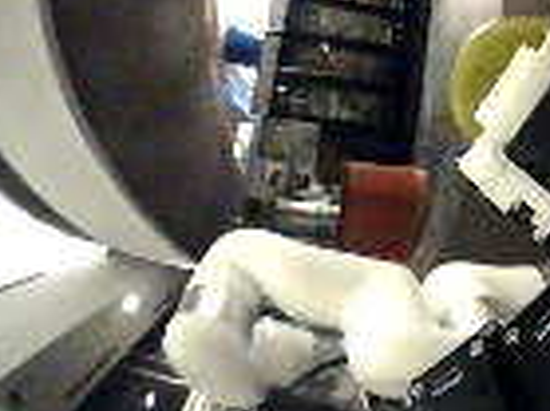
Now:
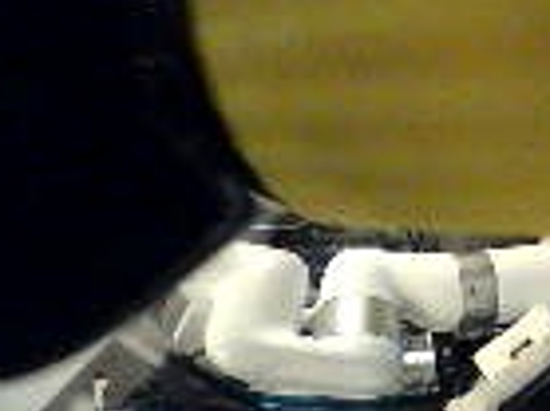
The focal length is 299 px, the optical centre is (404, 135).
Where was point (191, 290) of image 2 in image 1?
[309, 306]
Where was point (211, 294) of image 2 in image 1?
[340, 307]
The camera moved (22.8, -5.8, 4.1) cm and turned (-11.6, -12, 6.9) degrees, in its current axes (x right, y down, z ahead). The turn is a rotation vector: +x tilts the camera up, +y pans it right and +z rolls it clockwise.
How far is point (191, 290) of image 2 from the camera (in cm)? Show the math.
In image 1: (309, 306)
Lens distortion: too large to triangulate
Depth by eye ≈ 27.5 cm
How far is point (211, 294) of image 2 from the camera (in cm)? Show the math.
In image 1: (340, 307)
Lens distortion: too large to triangulate
Depth by eye ≈ 27.1 cm
